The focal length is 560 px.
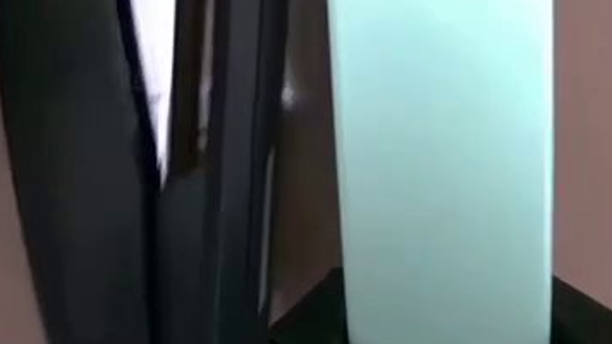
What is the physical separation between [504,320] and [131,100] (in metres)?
0.086

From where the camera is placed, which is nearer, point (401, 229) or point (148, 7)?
point (401, 229)

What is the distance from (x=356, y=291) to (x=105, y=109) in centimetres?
7.1

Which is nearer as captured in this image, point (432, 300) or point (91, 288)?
point (432, 300)

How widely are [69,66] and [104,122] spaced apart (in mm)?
14

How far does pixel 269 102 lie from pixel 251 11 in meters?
0.017

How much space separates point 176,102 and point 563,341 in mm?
86

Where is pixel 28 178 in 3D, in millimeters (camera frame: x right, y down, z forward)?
(-59, 1, 128)

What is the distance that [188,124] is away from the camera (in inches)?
4.64

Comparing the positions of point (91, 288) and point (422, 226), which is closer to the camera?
point (422, 226)

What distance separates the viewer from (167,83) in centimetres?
12.0

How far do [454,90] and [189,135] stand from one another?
0.200 ft

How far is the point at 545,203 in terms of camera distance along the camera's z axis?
0.241 ft

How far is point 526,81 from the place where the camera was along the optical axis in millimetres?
72

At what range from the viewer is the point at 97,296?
0.399 feet

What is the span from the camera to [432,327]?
76mm

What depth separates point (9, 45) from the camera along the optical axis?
0.131m

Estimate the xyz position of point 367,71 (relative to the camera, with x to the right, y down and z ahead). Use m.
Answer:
(0.008, -0.013, 0.075)

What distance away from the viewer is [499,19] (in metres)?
0.072

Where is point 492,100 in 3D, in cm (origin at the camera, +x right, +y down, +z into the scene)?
(2.5, -1.0, 7.4)

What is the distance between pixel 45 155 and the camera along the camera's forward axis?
0.411ft
